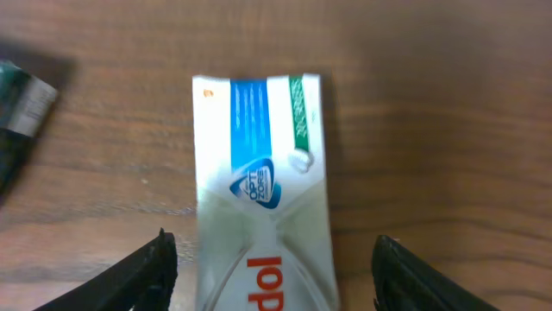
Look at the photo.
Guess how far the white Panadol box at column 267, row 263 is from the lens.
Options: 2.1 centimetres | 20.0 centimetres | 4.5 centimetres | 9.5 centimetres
9.5 centimetres
